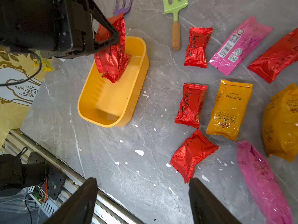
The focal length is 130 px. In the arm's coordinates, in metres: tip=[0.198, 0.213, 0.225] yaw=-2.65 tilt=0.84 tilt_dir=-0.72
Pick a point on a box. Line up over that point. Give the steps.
Box: at (113, 108)
Spot straight below the gripper: (174, 166)
Gap right in the image ≈ -0.175 m
Gap up in the image ≈ 0.149 m
Image right, in the arm's axes = (cos(yaw), sin(yaw)) = (cos(-2.65), sin(-2.65)) = (-0.882, -0.472)
Image up, in the arm's axes = (-sin(yaw), cos(yaw)) = (0.472, -0.882)
Move = gap right × image right + gap up × image up = -0.175 × (-0.882, -0.472) + 0.149 × (0.472, -0.882) = (0.225, -0.049) m
New position = tip + move = (0.198, 0.213) + (0.225, -0.049) = (0.423, 0.164) m
Distance to move = √(0.225² + (-0.049)²) = 0.230 m
Lined up to begin with (within 0.02 m)? 0.230 ≥ 0.02, so no
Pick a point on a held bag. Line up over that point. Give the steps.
Held bag: at (113, 56)
Spot straight below the gripper: (174, 166)
Gap right in the image ≈ -0.078 m
Gap up in the image ≈ 0.180 m
Image right, in the arm's axes = (cos(yaw), sin(yaw)) = (cos(-2.65), sin(-2.65)) = (-0.882, -0.472)
Image up, in the arm's axes = (-sin(yaw), cos(yaw)) = (0.472, -0.882)
Move = gap right × image right + gap up × image up = -0.078 × (-0.882, -0.472) + 0.180 × (0.472, -0.882) = (0.154, -0.122) m
New position = tip + move = (0.198, 0.213) + (0.154, -0.122) = (0.352, 0.091) m
Distance to move = √(0.154² + (-0.122)²) = 0.196 m
Lined up to begin with (within 0.02 m)? 0.196 ≥ 0.02, so no
